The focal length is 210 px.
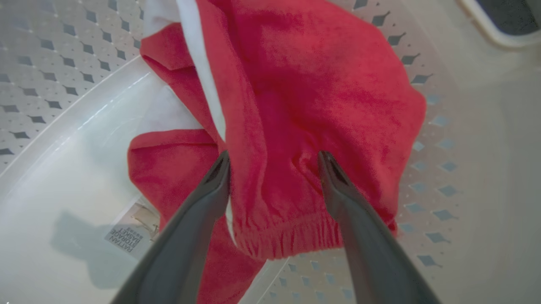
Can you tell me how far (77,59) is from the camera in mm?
104

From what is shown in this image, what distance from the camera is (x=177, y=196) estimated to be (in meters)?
0.128

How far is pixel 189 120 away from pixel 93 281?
13.3 centimetres

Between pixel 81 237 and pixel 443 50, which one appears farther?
pixel 81 237

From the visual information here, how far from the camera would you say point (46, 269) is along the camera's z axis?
0.127 metres

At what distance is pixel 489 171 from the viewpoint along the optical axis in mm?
96

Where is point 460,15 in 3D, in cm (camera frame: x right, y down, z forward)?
(7.7, -5.3, 7.9)

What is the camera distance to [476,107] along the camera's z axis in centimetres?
9.4

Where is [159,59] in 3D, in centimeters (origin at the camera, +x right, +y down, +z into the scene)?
(-7.2, -5.5, 13.2)

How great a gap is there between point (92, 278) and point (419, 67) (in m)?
0.243

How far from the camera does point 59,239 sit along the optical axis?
0.431ft

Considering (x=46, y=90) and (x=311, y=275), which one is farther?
(x=311, y=275)

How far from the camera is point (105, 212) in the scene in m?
0.143

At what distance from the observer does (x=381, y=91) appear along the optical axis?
102 mm

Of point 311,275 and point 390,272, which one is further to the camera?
point 311,275

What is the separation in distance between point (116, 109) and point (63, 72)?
4.2 cm

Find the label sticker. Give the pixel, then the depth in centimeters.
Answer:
[126, 240], 14.6 centimeters
